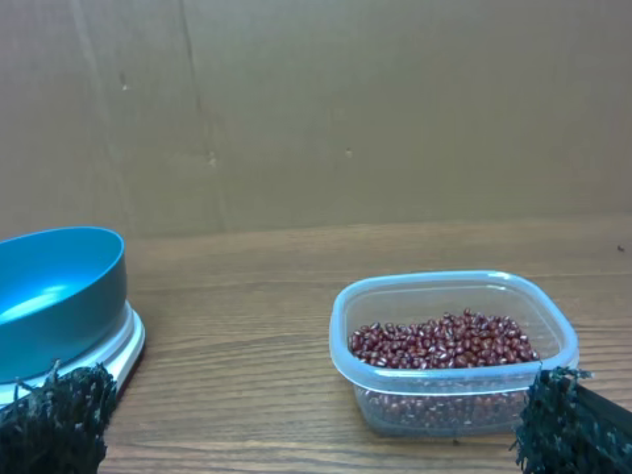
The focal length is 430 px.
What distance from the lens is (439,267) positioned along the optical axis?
503 millimetres

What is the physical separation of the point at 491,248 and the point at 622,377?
229 mm

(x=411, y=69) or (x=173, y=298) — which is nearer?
(x=173, y=298)

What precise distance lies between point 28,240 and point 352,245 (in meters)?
0.366

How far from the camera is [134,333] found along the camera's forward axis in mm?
396

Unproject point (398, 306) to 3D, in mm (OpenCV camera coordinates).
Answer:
(68, 57, 352)

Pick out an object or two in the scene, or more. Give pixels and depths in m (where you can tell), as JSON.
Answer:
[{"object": "brown cardboard wall", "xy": [327, 107], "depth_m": 0.565}, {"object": "white scale", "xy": [104, 358]}, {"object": "clear plastic tub", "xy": [458, 394]}, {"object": "bright blue bowl", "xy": [19, 296], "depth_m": 0.414}]

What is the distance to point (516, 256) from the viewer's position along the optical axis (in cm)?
51.3

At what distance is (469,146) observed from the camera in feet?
1.894

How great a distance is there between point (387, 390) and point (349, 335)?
0.086m

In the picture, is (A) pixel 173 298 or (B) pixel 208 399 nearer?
(B) pixel 208 399

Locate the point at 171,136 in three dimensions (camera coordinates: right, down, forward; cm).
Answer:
(-20.0, -14.0, 59.4)

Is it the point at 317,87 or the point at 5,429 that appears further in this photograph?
the point at 317,87

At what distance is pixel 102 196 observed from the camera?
641 mm

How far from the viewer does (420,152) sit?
584mm

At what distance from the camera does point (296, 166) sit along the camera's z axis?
603mm

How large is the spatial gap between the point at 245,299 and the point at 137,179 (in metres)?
0.279

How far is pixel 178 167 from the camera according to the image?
61.4 centimetres
